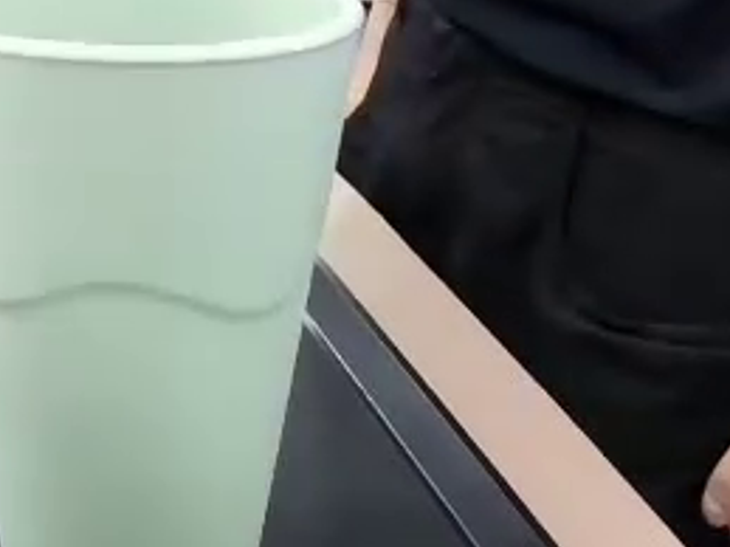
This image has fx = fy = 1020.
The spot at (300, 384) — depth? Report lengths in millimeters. approx. 356 millimeters
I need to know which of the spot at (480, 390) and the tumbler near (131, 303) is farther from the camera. the spot at (480, 390)
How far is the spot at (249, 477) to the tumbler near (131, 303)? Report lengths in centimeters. approx. 6.2 centimeters
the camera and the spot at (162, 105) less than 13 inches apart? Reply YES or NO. YES
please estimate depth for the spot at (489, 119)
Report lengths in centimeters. approx. 48.7 centimeters
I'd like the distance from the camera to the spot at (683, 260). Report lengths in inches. approx. 17.6 inches
